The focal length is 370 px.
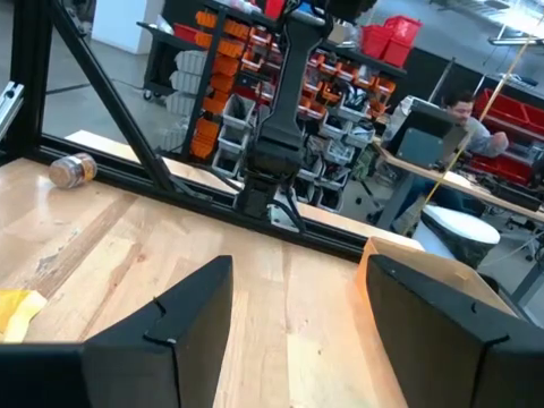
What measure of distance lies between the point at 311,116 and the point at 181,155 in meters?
1.009

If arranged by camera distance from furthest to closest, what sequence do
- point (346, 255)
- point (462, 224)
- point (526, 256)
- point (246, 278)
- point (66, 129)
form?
1. point (526, 256)
2. point (66, 129)
3. point (462, 224)
4. point (346, 255)
5. point (246, 278)

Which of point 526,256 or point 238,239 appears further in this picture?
point 526,256

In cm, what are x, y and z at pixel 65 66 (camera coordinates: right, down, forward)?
(-235.1, -156.5, 405.1)

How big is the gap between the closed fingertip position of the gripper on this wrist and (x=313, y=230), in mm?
528

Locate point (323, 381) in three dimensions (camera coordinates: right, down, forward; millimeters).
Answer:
(51, 176, 360)

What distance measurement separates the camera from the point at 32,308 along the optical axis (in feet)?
0.940

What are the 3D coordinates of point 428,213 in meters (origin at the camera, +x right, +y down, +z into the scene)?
(0.868, 0.053, 2.033)

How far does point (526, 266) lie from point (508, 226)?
484 millimetres

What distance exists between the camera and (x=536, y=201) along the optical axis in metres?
2.174

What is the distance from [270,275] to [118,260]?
19.4cm

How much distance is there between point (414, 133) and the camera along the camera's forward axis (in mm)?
2062

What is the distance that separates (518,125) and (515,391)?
4.533m

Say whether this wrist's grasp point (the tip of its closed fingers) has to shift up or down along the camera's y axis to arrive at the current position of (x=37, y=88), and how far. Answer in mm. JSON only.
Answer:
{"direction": "up", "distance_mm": 181}

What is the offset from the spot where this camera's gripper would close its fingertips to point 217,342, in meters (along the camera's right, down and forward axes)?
(-0.021, 0.014, -0.025)

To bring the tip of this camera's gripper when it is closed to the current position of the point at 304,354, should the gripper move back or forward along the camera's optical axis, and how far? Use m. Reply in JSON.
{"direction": "forward", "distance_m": 0.274}

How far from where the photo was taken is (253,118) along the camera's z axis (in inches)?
86.88

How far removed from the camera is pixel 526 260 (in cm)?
338.8

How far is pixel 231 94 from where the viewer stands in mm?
2320

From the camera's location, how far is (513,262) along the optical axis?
3.314m

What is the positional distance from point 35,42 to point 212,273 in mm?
541

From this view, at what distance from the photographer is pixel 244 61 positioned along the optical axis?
7.223 feet

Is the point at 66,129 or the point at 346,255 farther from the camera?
the point at 66,129

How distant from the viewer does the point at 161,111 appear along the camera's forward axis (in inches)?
140.80

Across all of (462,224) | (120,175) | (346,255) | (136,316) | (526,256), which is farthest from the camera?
(526,256)

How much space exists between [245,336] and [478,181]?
2.394m

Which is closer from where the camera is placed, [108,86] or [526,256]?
[108,86]
